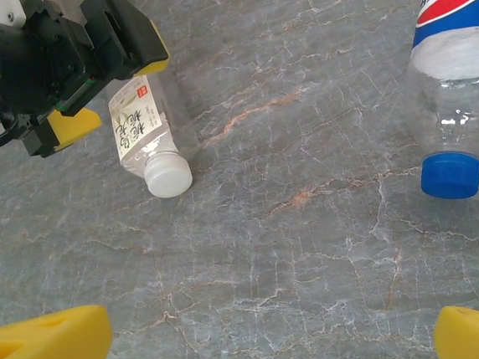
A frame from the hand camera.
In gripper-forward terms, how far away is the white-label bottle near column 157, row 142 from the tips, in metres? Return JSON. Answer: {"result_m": 0.213}
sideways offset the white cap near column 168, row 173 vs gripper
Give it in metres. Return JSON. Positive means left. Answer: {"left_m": 0.089}
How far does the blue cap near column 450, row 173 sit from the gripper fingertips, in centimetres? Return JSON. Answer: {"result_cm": 13.9}
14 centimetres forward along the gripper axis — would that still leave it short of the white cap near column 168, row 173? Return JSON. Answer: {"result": true}
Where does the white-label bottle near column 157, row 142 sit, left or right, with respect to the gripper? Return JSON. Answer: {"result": "left"}
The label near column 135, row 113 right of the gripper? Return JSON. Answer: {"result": false}
